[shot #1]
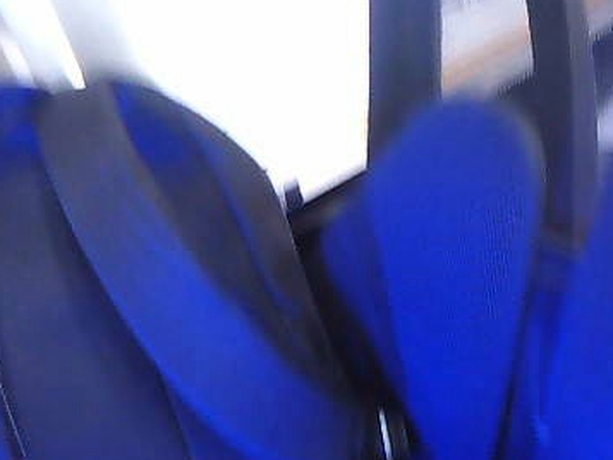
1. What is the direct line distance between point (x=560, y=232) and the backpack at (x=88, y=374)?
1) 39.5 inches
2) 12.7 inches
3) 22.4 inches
2) 12.7 inches
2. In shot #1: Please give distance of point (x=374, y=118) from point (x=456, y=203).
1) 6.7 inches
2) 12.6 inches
1) 6.7 inches
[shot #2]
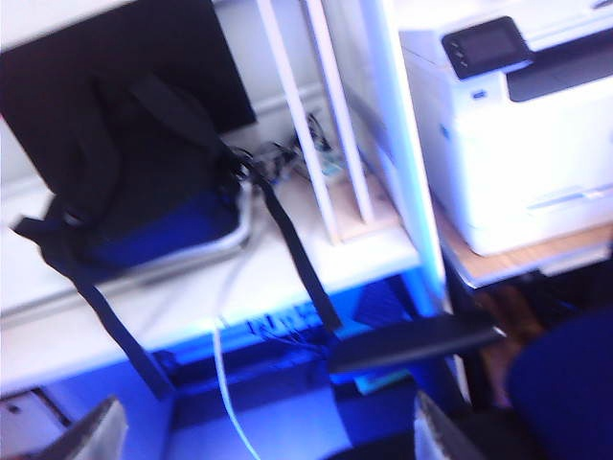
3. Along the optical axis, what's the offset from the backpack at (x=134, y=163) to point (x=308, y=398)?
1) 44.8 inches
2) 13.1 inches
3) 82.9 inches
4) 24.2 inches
4) 24.2 inches
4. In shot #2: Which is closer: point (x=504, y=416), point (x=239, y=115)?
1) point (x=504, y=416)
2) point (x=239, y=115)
1) point (x=504, y=416)
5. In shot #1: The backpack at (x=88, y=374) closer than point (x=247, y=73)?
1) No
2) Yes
2) Yes
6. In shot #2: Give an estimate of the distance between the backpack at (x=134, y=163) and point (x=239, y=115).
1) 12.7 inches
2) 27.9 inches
1) 12.7 inches
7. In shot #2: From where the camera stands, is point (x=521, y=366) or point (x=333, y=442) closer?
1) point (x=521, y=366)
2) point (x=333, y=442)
1) point (x=521, y=366)
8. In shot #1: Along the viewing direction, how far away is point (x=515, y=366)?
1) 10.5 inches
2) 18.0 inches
2) 18.0 inches
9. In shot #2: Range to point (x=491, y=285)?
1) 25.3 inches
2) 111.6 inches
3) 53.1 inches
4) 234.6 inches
1) 25.3 inches
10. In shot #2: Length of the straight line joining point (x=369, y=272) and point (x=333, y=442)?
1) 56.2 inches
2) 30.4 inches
2) 30.4 inches
